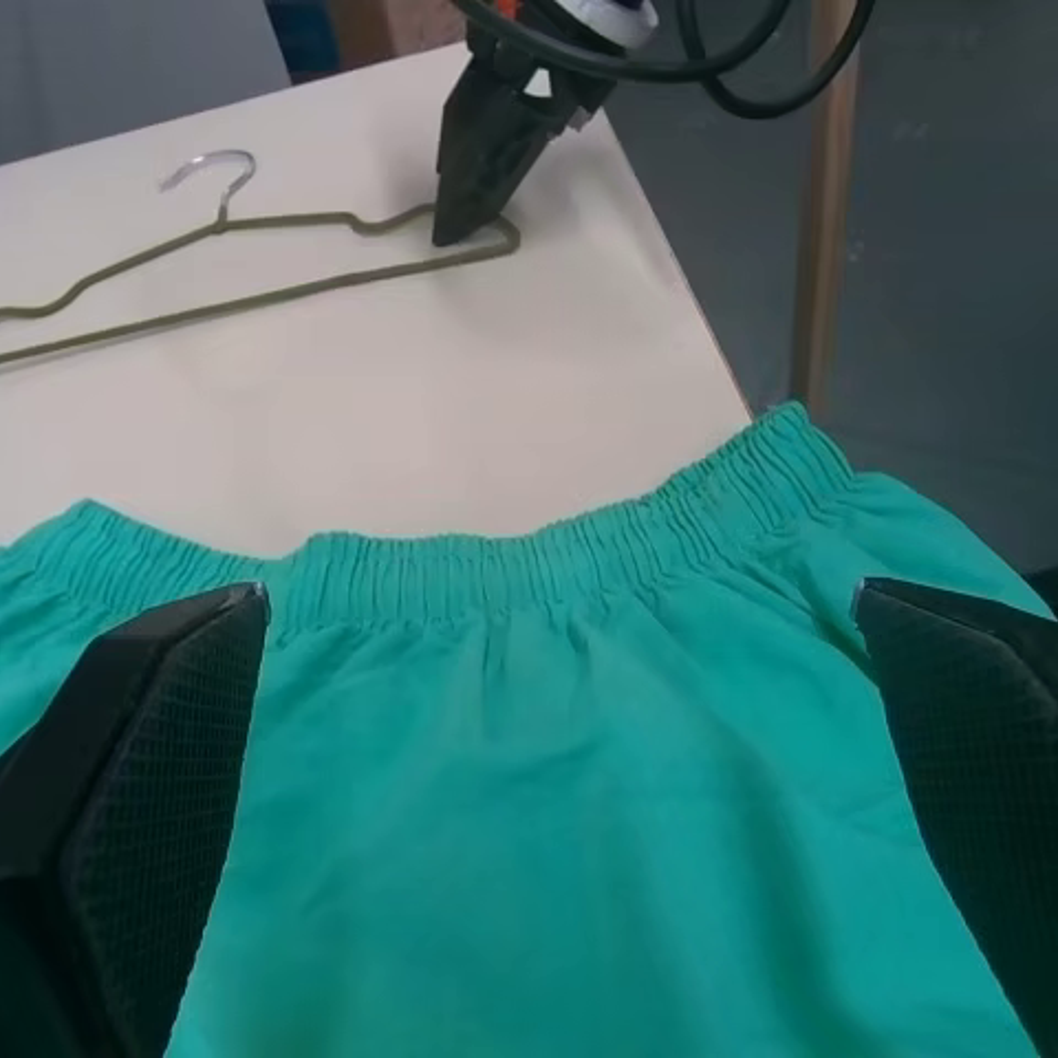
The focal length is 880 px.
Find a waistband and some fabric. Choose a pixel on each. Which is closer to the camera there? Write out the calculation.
Waistband: pixel (770, 479), depth: about 21.1 cm
Fabric: pixel (574, 803), depth: about 16.4 cm
Comparison: 16.4 < 21.1
Closer: fabric
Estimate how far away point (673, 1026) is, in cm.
13.4
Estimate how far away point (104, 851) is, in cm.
6.3
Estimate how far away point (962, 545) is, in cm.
19.5
